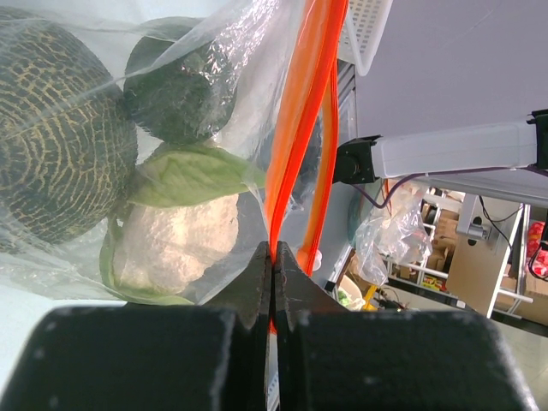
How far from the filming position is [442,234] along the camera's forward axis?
2878 millimetres

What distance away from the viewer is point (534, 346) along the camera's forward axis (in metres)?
2.70

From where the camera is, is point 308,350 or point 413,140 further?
point 413,140

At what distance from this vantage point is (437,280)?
2.97 meters

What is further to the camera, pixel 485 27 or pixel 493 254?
pixel 493 254

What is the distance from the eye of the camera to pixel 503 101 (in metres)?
0.65

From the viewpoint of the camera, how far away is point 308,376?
3.1cm

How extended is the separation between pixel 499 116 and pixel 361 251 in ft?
1.36

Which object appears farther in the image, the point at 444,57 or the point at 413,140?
the point at 444,57

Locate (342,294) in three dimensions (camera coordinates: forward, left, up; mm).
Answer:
(1382, -273, -363)

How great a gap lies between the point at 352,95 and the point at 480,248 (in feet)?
1.80

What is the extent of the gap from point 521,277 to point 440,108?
8.041 feet

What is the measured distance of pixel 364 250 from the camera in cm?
82.5

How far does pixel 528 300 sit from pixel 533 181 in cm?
246.9

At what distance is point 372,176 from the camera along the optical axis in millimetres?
501

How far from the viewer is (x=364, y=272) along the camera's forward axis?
80.7cm

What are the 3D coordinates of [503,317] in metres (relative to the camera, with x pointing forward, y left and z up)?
(2.829, -1.949, -0.952)

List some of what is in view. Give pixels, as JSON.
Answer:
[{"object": "zipper", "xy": [295, 128]}]
